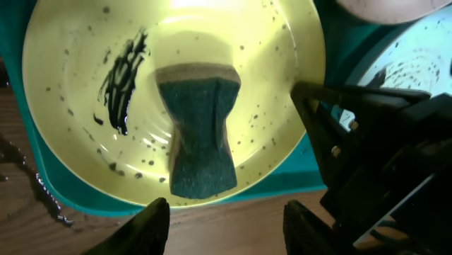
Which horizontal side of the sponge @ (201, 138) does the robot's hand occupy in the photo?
Right.
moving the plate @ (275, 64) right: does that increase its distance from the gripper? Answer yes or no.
Yes.
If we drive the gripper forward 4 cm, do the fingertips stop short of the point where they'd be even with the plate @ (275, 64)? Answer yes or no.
Yes.
